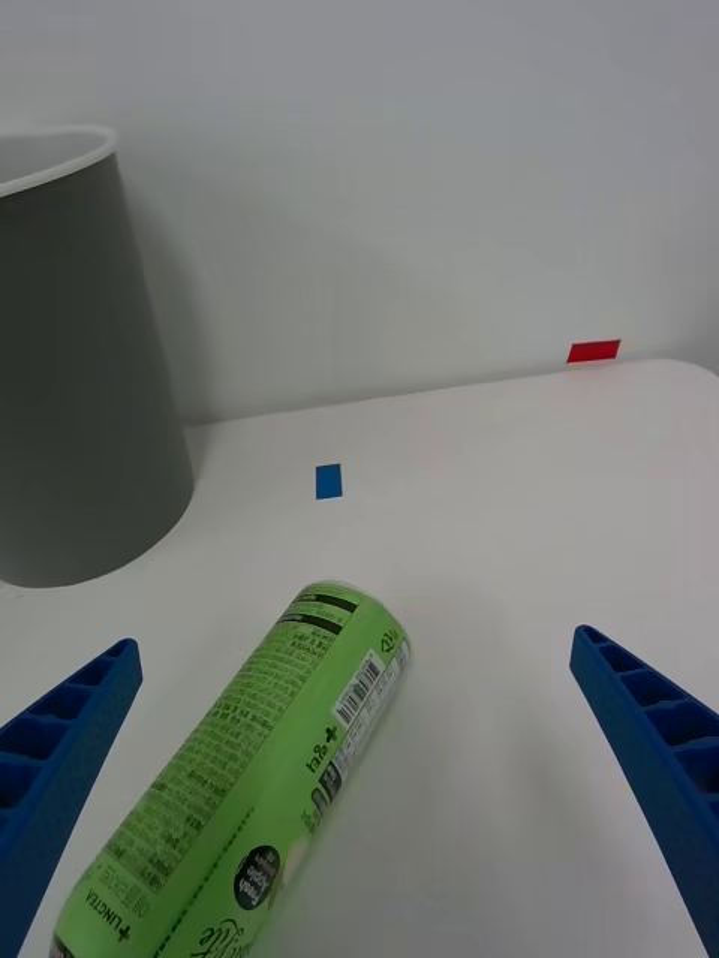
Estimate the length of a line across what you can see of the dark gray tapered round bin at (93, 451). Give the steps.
True size ≈ 26.8 cm
Edge pixels: (96, 129), (96, 575)
Size in pixels = 575 − 129 = 446 px
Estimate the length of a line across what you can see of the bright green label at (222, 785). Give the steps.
True size ≈ 6.1 cm
Edge pixels: (177, 752), (305, 848)
Size in pixels = √((305 − 177)² + (848 − 752)²) = 160 px
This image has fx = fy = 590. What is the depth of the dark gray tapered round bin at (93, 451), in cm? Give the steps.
Distance = focal length × true size ÷ size in pixels = 590 × 26.8 ÷ 446 = 35.5 cm
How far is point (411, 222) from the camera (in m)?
0.43
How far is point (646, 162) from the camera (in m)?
0.41
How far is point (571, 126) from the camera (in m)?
0.39
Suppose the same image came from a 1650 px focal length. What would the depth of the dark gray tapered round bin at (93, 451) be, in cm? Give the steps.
Distance = focal length × true size ÷ size in pixels = 1650 × 26.8 ÷ 446 = 99.1 cm
